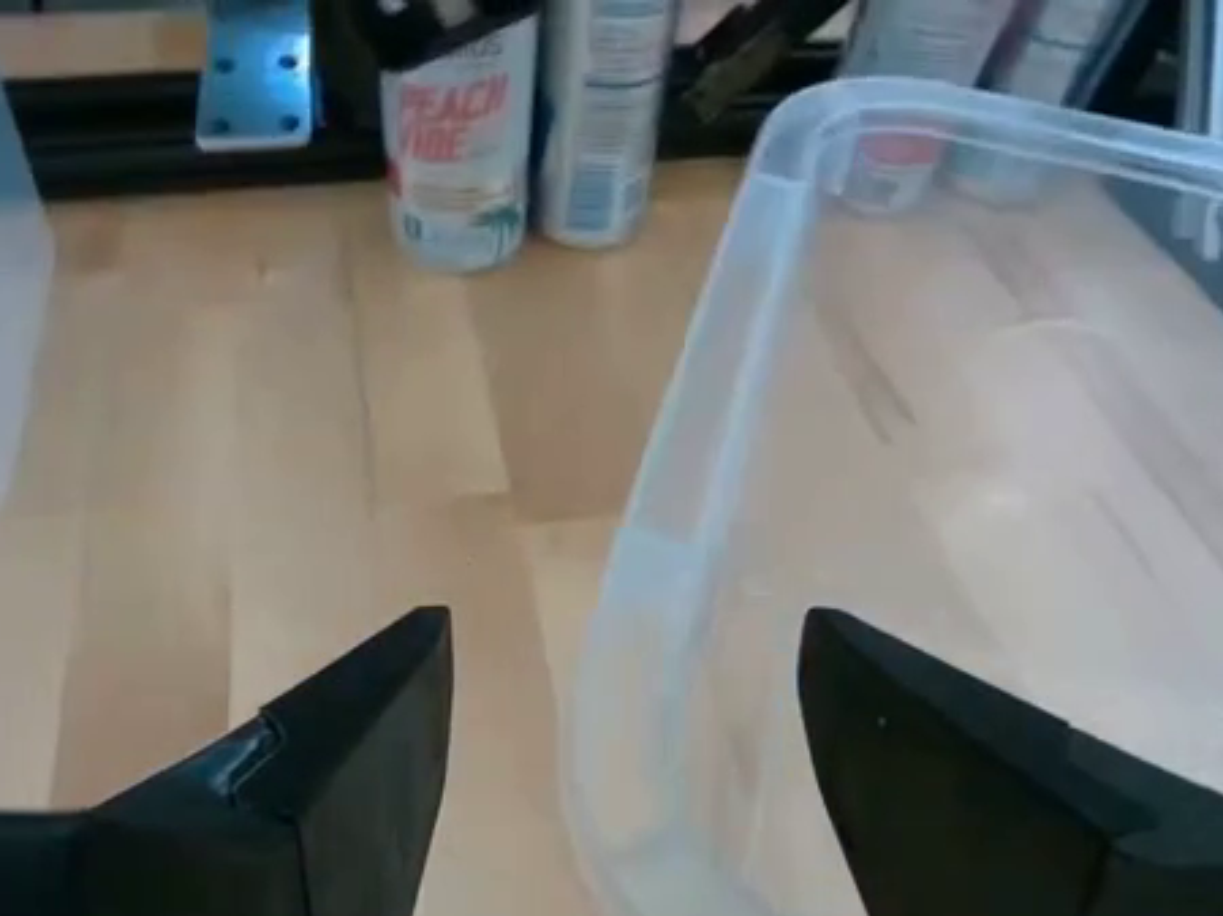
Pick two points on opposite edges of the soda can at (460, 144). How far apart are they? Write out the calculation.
True size ≈ 5.4 cm
Opposite edges: (387, 144), (528, 144)
Apparent size = 528 − 387 = 141 px
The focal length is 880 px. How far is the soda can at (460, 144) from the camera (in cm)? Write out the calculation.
Depth = focal length × true size / apparent size = 880 × 5.4 / 141 = 33.7 cm
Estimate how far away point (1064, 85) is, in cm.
38.3
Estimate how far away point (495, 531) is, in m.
0.295
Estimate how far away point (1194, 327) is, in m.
0.380
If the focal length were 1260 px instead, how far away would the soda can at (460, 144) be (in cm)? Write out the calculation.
Depth = focal length × true size / apparent size = 1260 × 5.4 / 141 = 48.3 cm
